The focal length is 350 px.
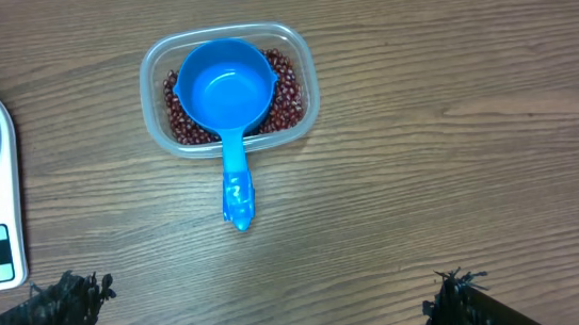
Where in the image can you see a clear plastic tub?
(154, 61)

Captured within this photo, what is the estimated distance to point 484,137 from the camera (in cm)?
42.3

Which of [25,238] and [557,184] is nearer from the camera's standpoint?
[25,238]

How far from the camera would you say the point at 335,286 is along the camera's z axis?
14.66 inches

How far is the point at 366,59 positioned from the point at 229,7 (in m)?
0.172

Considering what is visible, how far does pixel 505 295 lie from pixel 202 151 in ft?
1.216

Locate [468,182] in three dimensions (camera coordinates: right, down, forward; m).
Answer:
(0.207, 0.024, 0.412)

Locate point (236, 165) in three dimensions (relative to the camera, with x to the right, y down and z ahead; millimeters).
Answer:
(-46, 3, 296)

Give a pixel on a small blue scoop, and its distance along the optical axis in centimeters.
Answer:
(224,83), 35.4 centimeters

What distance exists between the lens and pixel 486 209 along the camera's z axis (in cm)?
41.0

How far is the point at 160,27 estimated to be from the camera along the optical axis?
38.9 centimetres

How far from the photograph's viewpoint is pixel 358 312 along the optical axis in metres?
0.372

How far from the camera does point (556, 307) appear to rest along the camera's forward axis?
1.325ft

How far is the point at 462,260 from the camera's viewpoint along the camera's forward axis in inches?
15.62

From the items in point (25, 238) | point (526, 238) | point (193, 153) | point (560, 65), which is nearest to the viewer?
point (193, 153)

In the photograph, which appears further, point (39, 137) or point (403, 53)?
point (403, 53)

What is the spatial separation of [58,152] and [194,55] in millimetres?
185

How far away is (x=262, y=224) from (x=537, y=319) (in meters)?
0.328

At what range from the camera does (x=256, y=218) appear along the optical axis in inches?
14.63
